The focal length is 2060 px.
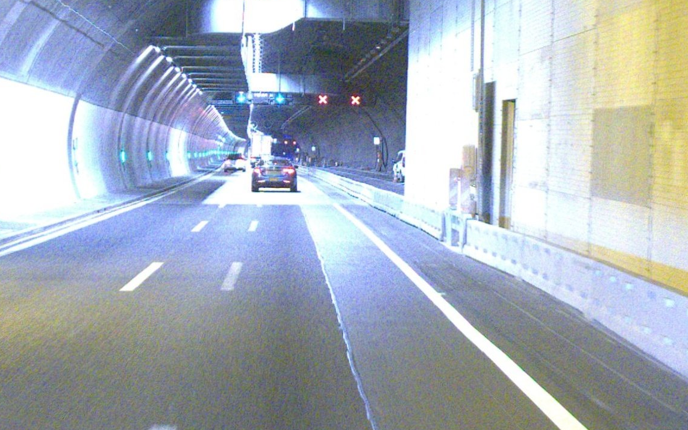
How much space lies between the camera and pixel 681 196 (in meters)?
19.7

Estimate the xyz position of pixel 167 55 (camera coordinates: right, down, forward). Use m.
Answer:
(-6.54, -5.89, 76.60)

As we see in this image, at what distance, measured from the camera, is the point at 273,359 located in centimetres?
1564

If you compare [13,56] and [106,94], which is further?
[106,94]

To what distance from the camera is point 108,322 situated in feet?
61.6

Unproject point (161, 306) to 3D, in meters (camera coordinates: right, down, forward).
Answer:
(-1.81, 0.90, 20.50)

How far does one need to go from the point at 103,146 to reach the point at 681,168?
47963mm

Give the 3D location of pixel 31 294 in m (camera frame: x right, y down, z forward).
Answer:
(-3.36, 0.86, 22.22)

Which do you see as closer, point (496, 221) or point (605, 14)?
point (605, 14)

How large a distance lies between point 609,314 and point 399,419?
7298 mm

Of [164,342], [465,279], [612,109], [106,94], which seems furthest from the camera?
[106,94]

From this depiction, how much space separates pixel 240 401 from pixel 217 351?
124 inches

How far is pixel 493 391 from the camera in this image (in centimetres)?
1366

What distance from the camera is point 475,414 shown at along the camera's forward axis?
12353mm

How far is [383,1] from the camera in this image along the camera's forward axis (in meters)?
66.4

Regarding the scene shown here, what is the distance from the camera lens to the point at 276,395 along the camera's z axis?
13.3 meters

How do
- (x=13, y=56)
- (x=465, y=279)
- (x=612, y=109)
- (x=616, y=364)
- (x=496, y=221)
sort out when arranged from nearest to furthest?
(x=616, y=364) → (x=612, y=109) → (x=465, y=279) → (x=496, y=221) → (x=13, y=56)

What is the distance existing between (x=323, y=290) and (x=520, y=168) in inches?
467

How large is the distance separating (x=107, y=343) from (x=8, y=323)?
2143mm

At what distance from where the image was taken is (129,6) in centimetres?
5315

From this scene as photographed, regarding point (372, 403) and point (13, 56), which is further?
point (13, 56)

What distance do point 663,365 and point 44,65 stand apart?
33.2m

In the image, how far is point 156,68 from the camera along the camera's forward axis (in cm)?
7564
